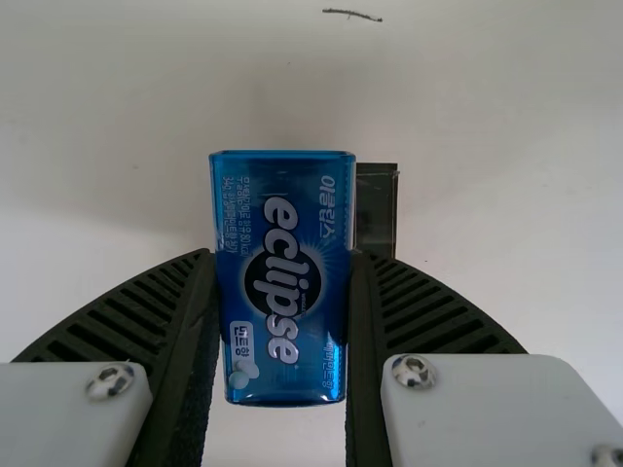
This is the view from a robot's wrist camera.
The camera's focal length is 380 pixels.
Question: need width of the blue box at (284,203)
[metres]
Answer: 0.038 m

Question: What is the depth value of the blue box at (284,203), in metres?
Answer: 0.104 m

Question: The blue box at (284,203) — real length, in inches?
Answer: 3.0 in

